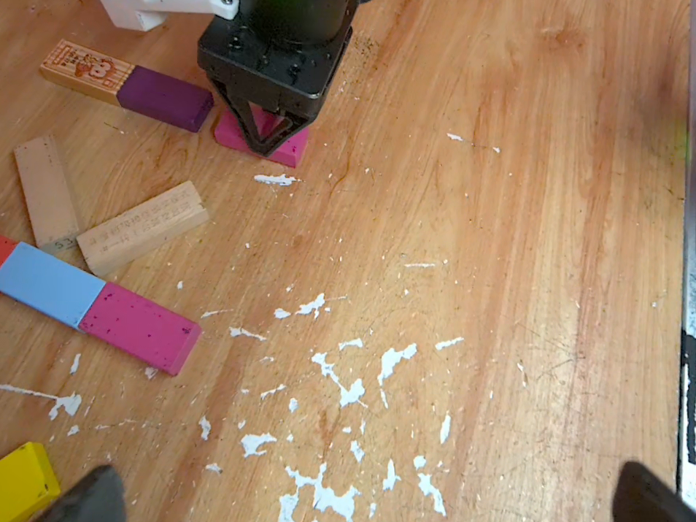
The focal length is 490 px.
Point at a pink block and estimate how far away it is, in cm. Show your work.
Pixel: (124, 320)
Opposite edges: (92, 303), (189, 352)
Apparent size = sqrt((189 - 92)^2 + (352 - 303)^2) = 109 px
Actual size ≈ 6.4 cm
Depth = focal length * actual size / apparent size = 490 * 6.4 / 109 = 28.8 cm
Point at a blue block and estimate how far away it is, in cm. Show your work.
Pixel: (47, 284)
Opposite edges: (4, 263), (91, 305)
Apparent size = sqrt((91 - 4)^2 + (305 - 263)^2) = 97 px
Actual size ≈ 5.9 cm
Depth = focal length * actual size / apparent size = 490 * 5.9 / 97 = 29.8 cm
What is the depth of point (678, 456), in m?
0.296
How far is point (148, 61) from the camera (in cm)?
38.2
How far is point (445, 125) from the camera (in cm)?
38.5
